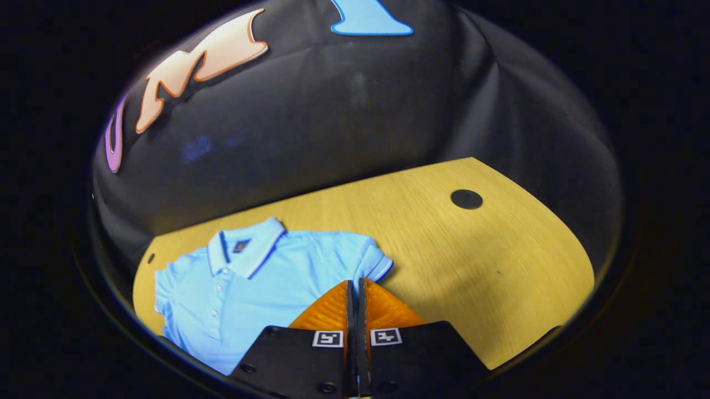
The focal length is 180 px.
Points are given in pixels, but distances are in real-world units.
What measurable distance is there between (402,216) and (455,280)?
127mm

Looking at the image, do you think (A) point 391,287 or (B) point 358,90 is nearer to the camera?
(A) point 391,287

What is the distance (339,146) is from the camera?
31.5 cm

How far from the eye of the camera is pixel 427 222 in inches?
9.00

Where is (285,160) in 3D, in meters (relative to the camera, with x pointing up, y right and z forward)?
(0.092, -0.130, 0.302)

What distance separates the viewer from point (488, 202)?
0.231 meters

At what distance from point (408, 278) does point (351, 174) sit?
0.849 ft

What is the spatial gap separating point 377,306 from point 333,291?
0.121 feet

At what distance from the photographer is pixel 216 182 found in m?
0.279

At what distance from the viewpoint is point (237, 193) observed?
0.314 m

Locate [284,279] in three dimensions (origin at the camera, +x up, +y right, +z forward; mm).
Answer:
(-105, -88, 187)

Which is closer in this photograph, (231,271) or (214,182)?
(231,271)

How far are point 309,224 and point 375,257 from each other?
14.0cm

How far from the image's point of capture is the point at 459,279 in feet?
0.493

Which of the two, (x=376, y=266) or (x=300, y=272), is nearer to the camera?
(x=376, y=266)

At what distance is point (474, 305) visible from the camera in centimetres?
11.9

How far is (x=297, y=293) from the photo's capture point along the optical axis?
16.8 cm

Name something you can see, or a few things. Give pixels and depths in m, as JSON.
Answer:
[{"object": "wooden table", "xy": [471, 260], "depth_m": 0.163}, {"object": "tabletop", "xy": [466, 199], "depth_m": 0.248}, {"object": "light blue polo shirt", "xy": [260, 288], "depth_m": 0.175}]
